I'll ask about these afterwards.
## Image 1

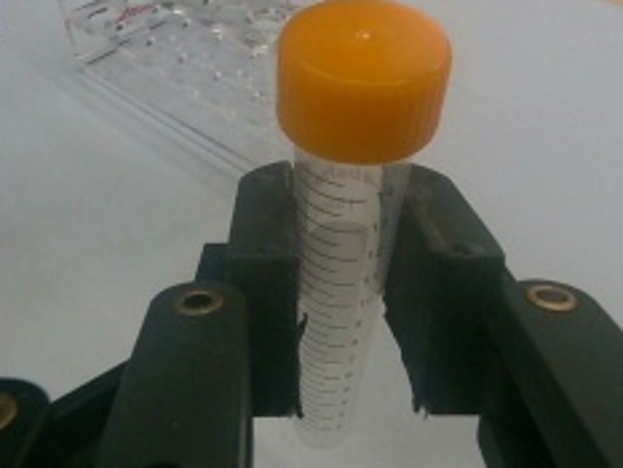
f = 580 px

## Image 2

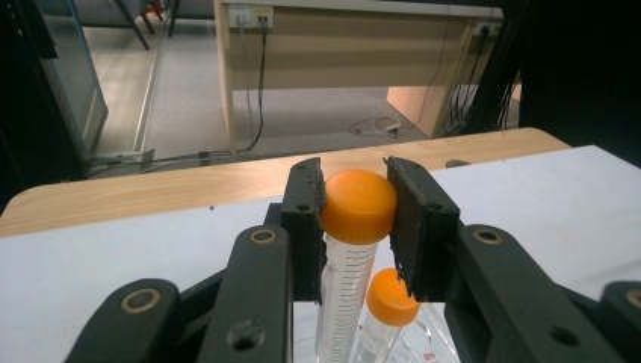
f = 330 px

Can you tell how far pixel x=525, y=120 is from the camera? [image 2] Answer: Approx. 136.3 cm
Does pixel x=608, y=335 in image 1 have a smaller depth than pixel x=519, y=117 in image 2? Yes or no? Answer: Yes
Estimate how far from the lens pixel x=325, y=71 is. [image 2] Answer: Approx. 151.1 cm
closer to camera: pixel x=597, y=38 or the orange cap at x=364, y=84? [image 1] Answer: The orange cap at x=364, y=84
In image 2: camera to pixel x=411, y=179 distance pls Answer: Approx. 9.4 cm
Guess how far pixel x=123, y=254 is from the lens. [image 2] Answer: Approx. 27.6 cm
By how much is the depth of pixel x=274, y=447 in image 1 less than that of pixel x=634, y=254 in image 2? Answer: 15.1 cm
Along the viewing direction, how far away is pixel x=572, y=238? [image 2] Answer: Approx. 34.6 cm
